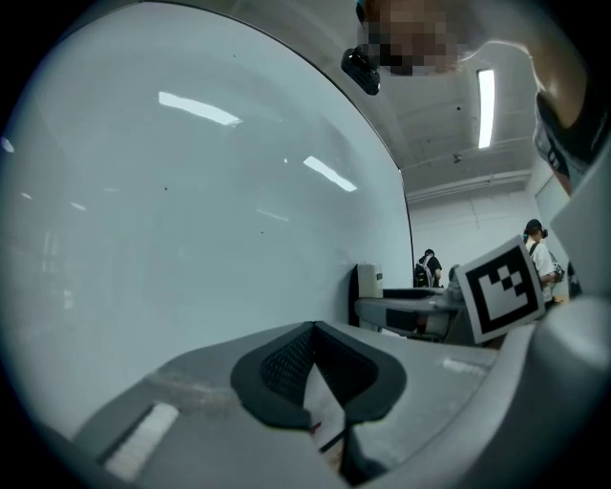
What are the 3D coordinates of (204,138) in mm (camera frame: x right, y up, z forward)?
(-95, 99, 97)

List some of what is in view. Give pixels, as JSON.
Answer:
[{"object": "whiteboard", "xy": [172, 210]}]

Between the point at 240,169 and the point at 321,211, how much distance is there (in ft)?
0.360

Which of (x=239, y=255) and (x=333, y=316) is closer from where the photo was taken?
(x=239, y=255)

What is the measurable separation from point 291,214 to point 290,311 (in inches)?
4.14

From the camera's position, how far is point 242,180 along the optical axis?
0.122m

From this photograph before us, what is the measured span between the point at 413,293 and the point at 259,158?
0.267m

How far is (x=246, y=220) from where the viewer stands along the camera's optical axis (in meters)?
0.123

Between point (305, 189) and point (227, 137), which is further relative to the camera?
point (305, 189)

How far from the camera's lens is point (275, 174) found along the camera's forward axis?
0.147 metres

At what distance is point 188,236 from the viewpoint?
0.295 feet

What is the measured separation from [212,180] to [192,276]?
0.081 meters

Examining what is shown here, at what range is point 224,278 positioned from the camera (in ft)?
0.346

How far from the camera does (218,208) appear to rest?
0.107 m

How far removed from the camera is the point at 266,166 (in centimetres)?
14.0

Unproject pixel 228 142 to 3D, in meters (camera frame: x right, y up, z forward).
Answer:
(-0.078, 0.101, 0.113)

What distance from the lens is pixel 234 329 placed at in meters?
0.104

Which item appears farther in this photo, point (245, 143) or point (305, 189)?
point (305, 189)
